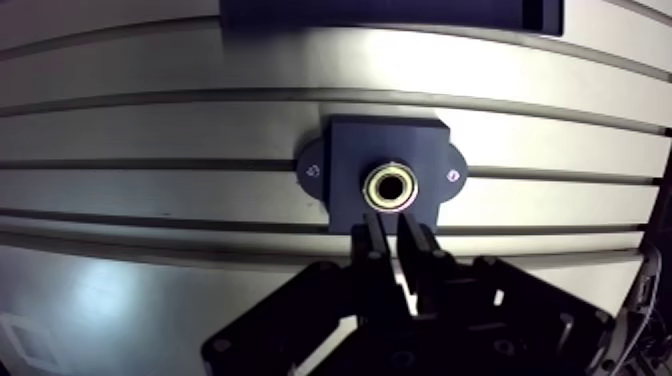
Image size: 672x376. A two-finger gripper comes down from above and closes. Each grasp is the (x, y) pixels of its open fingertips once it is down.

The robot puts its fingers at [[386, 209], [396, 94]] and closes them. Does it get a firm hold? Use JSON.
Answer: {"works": true}

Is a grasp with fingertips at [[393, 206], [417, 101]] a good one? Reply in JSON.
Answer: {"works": true}

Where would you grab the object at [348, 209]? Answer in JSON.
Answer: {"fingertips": [[364, 216], [372, 101]]}

